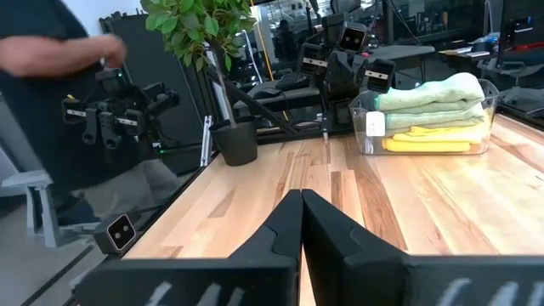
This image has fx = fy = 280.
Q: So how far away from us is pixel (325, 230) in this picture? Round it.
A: Relative to the camera, pixel (325, 230) sits at a depth of 3 inches.
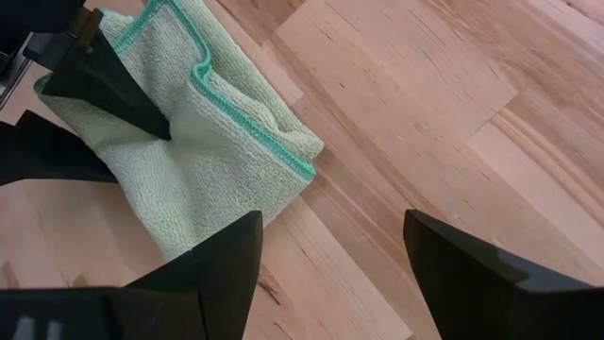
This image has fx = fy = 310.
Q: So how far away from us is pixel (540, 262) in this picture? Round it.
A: Relative to the camera, pixel (540, 262) sits at a depth of 6 inches.
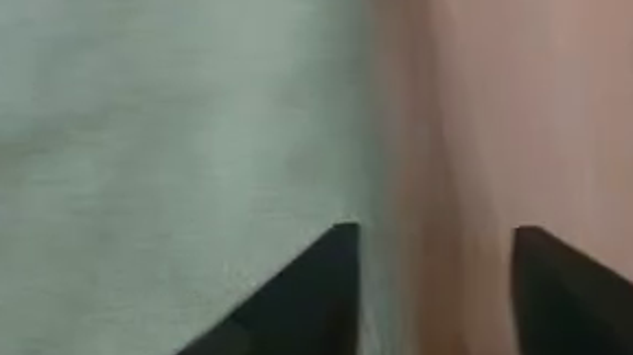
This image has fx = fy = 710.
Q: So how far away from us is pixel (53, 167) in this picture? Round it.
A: Relative to the camera, pixel (53, 167) sits at a depth of 6 inches.
